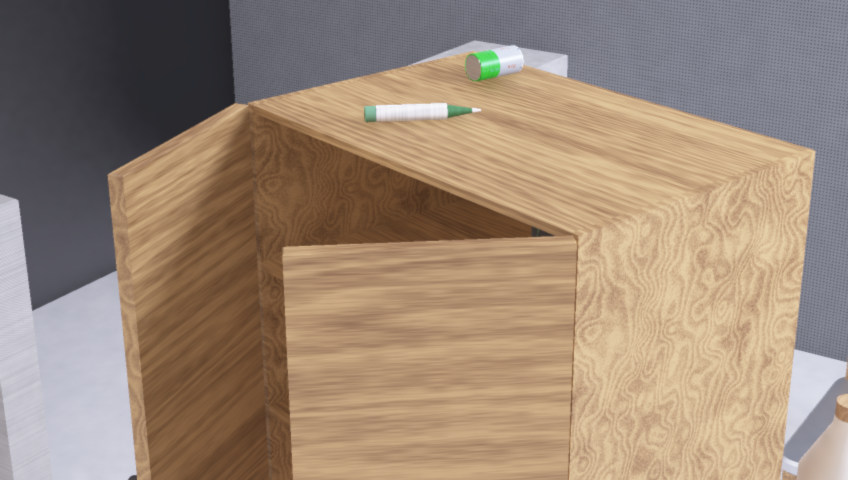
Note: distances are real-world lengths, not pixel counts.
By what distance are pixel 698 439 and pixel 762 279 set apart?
0.453 ft

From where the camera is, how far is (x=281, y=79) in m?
4.935

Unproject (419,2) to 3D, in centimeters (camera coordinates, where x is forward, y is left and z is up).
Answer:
(451.3, 1.4, 75.7)

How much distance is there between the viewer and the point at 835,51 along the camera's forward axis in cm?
382.6

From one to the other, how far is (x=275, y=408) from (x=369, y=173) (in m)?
0.243

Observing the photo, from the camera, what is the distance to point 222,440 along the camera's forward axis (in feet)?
4.239

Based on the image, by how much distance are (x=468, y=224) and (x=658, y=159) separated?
0.317m

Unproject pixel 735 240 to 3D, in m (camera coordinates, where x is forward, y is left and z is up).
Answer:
(1.087, -0.239, 0.000)

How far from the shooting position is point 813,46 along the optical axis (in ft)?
12.646

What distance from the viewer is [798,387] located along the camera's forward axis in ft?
13.024

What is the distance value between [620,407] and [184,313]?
0.382m

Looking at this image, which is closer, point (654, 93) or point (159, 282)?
point (159, 282)

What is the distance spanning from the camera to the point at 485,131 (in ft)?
3.855

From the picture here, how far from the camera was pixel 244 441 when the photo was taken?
1.334 metres

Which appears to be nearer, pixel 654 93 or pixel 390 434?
pixel 390 434

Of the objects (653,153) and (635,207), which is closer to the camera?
(635,207)

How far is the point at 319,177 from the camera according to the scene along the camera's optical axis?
132.1 centimetres
